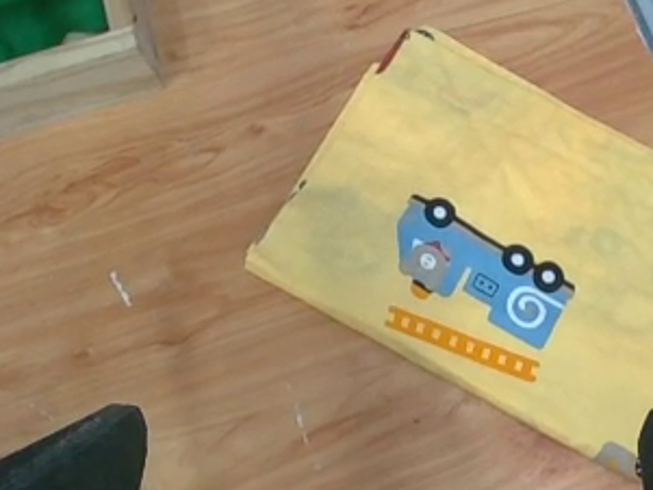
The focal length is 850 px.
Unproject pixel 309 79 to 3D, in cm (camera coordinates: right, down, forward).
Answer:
(-1.0, -11.0, 58.1)

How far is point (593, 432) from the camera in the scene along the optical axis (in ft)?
1.520

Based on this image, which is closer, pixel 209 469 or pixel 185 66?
pixel 209 469

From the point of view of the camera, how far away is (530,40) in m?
0.564

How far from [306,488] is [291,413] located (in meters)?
0.047

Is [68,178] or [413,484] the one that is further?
[68,178]

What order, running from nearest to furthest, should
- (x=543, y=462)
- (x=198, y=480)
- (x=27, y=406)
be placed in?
1. (x=543, y=462)
2. (x=198, y=480)
3. (x=27, y=406)

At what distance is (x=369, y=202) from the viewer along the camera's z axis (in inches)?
20.92

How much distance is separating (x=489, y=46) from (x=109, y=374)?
0.324m

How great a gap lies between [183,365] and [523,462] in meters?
0.217

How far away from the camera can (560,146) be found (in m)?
0.526

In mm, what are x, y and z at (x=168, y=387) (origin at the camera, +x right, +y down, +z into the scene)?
(-97, 89, 530)

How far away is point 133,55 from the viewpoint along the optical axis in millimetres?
558

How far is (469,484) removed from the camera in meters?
0.480

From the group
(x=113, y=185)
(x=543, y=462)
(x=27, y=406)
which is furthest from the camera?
(x=113, y=185)

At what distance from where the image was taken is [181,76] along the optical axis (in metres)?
0.597

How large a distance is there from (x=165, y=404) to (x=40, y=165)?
18.7 cm

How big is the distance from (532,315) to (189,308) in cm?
21.4

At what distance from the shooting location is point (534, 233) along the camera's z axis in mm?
506

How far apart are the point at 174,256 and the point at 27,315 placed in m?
0.101

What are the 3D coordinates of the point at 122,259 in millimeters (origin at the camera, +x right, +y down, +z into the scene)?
(-129, 10, 562)

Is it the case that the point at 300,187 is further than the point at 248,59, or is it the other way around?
the point at 248,59

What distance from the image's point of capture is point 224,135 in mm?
578
